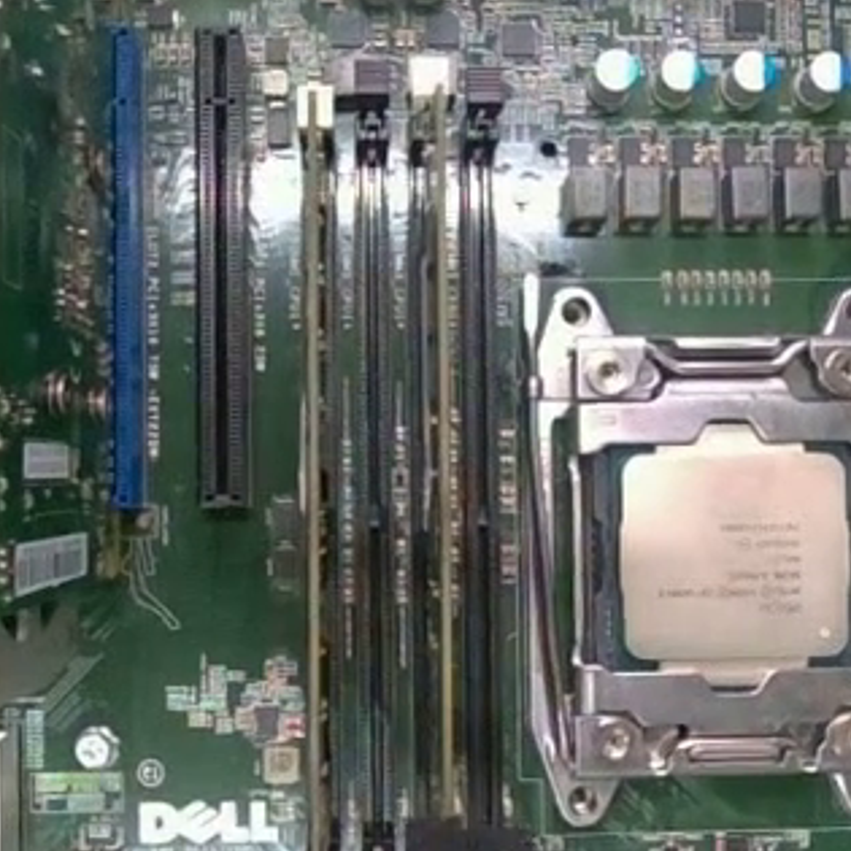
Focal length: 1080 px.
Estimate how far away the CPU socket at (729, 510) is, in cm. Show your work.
Physical size: about 8.3 cm
Endpoints: (729, 339), (729, 774)
Apparent size = 774 - 339 = 435 px
Depth = focal length * physical size / apparent size = 1080 * 8.3 / 435 = 20.6 cm
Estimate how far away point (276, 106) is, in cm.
20.8
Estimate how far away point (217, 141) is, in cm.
20.4
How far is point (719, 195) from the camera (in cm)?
20.8
